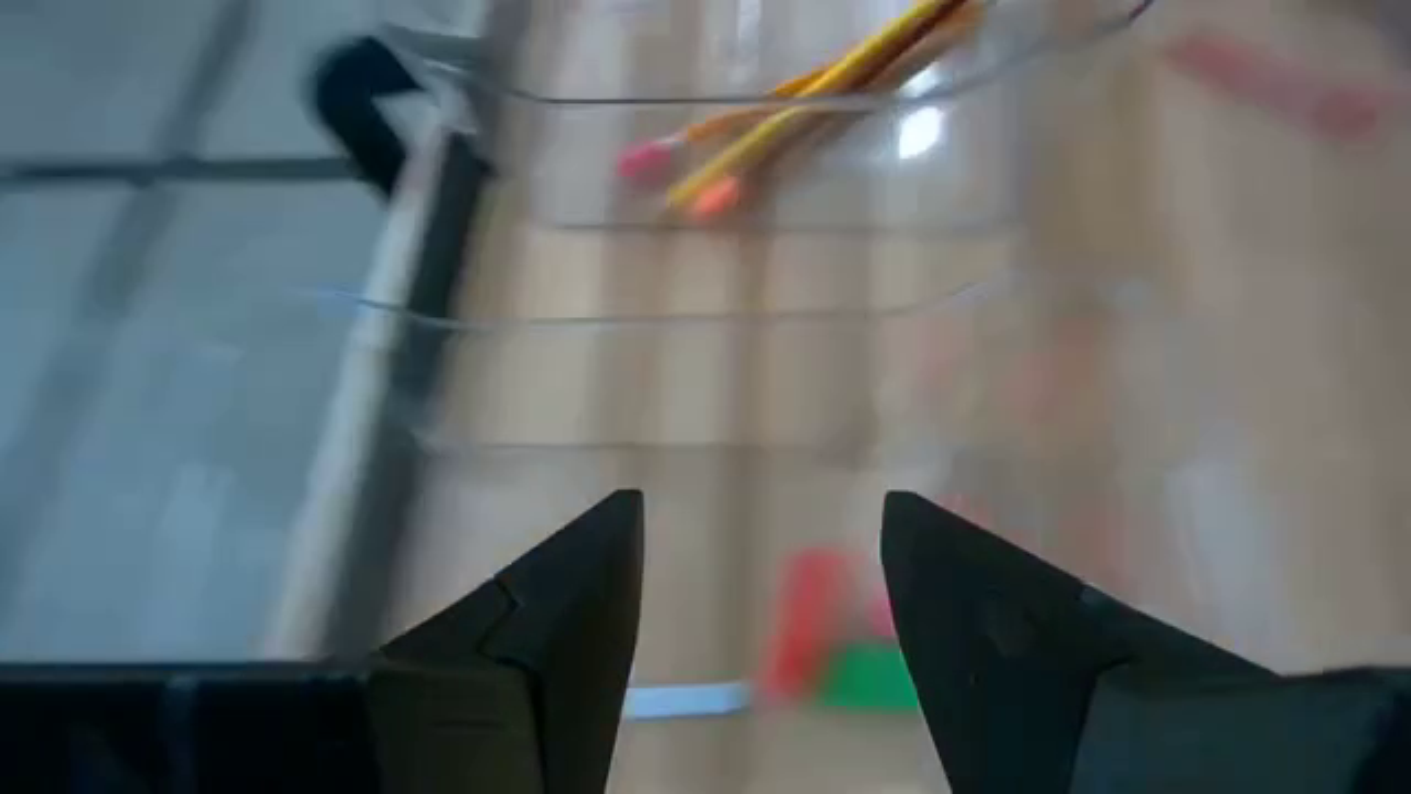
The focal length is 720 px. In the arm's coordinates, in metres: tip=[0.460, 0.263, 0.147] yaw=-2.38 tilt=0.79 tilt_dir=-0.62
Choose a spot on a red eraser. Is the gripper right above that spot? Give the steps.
Red eraser: pixel (816, 576)
Going straight down, the gripper lands at: (821, 636)
Error right in the picture ≈ 0.000 m
Error up in the picture ≈ 0.020 m
Picture right, in the arm's axes = (cos(yaw), sin(yaw)) = (cos(-2.38), sin(-2.38)) = (-0.724, -0.690)
Picture up, in the arm's axes = (-sin(yaw), cos(yaw)) = (0.690, -0.724)
Move = error right * picture right + error up * picture up = 0.000 * (-0.724, -0.690) + 0.020 * (0.690, -0.724) = (0.014, -0.014) m
Goal = tip + move = (0.460, 0.263) + (0.014, -0.014) = (0.474, 0.249) m
Distance to move = sqrt(0.014^2 + (-0.014)^2) = 0.01980 m
Lined up (within 0.02 m)? 0.01980 < 0.02, so yes
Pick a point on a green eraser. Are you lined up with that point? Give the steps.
Green eraser: pixel (865, 676)
Going straight down, the gripper lands at: (821, 636)
Error right in the picture ≈ 0.013 m
Error up in the picture ≈ -0.012 m
Picture right, in the arm's axes = (cos(yaw), sin(yaw)) = (cos(-2.38), sin(-2.38)) = (-0.724, -0.690)
Picture up, in the arm's axes = (-sin(yaw), cos(yaw)) = (0.690, -0.724)
Move = error right * picture right + error up * picture up = 0.013 * (-0.724, -0.690) + (-0.012) * (0.690, -0.724) = (-0.018, 0.000) m
Goal = tip + move = (0.460, 0.263) + (-0.018, 0.000) = (0.442, 0.263) m
Distance to move = sqrt((-0.018)^2 + 0.000^2) = 0.018 m
Lined up (within 0.02 m)? 0.018 < 0.02, so yes
